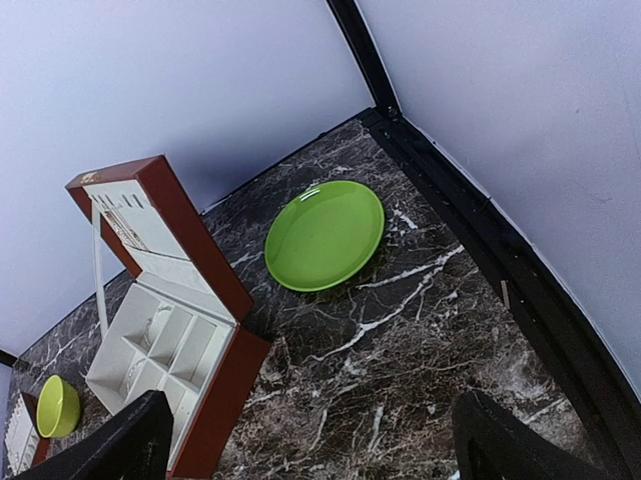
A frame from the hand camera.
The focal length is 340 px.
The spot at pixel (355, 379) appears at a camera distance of 298 mm.
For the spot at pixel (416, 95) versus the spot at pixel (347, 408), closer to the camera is the spot at pixel (347, 408).
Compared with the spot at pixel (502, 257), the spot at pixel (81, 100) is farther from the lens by 96 mm.
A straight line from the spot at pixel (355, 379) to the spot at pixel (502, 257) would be 186 mm long.
